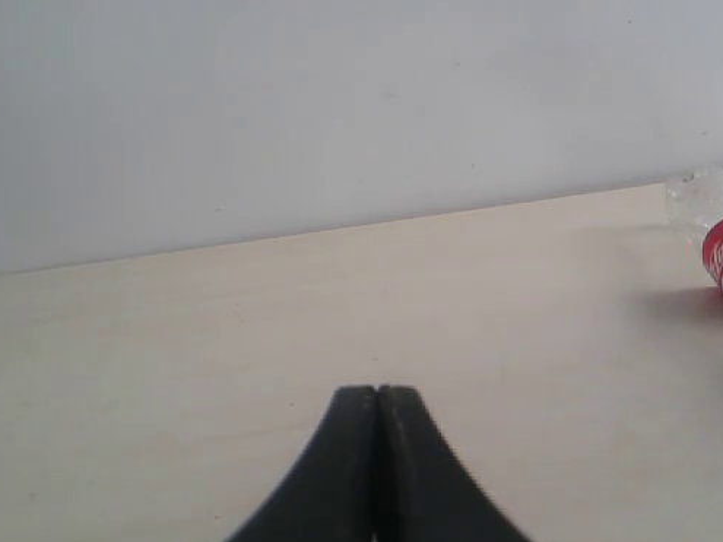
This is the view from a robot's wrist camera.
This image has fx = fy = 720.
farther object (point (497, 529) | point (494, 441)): point (494, 441)
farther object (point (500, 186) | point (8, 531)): point (500, 186)
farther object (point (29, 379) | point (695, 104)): point (695, 104)
